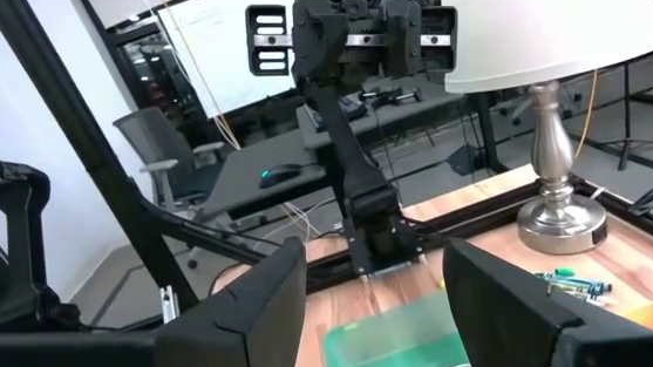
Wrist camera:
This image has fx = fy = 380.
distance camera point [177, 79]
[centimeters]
342.0 cm
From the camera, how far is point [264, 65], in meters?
0.340 m
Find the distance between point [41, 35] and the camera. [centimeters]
50.8 cm
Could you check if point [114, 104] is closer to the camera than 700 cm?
yes
